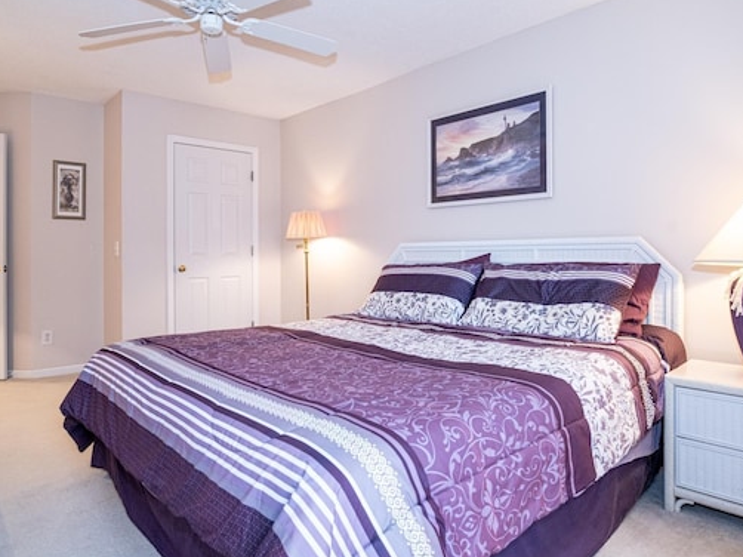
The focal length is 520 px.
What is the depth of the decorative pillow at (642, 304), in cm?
253.7
